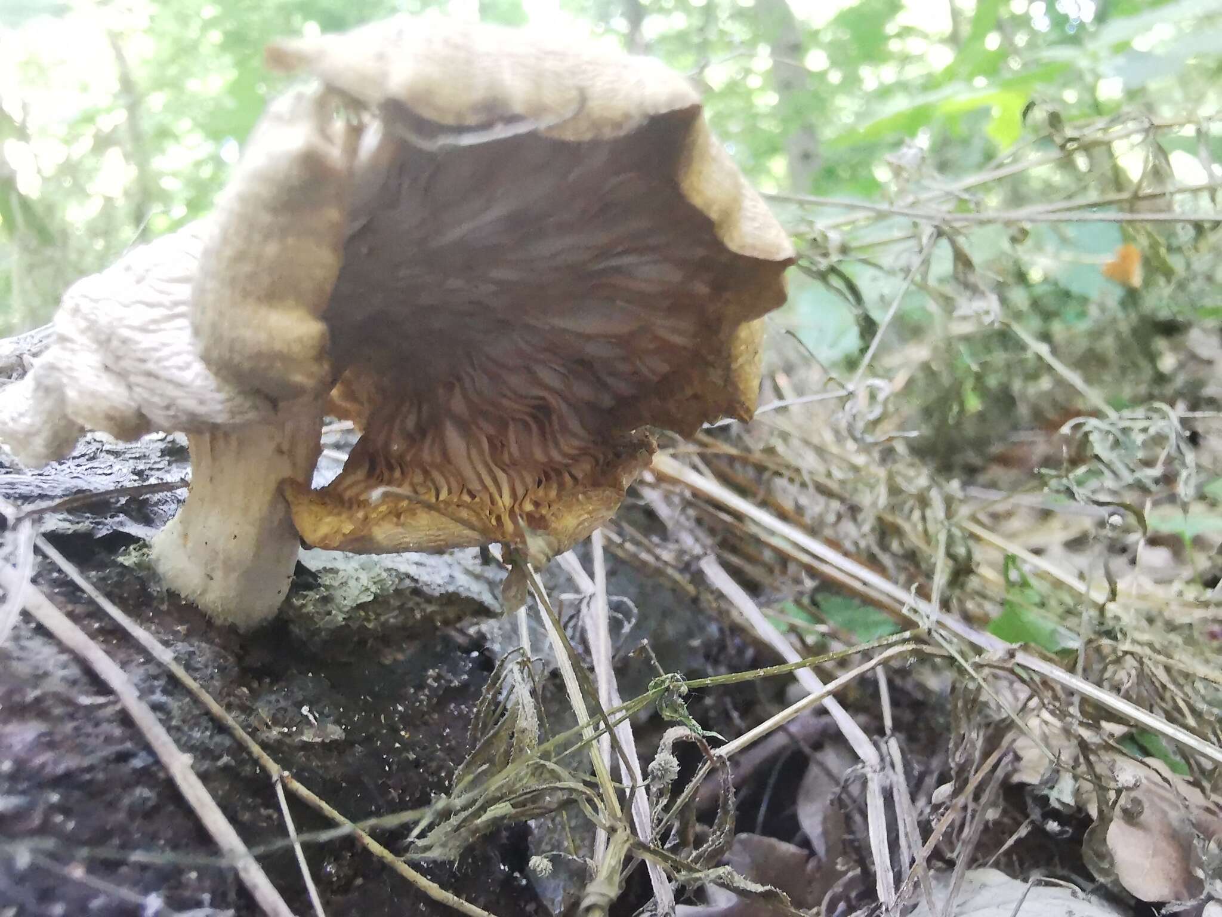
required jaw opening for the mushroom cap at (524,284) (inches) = 3
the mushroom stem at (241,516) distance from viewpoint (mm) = 172
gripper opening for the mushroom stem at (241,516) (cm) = 2
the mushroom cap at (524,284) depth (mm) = 170
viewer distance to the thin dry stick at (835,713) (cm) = 21
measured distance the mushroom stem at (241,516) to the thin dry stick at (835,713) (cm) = 12
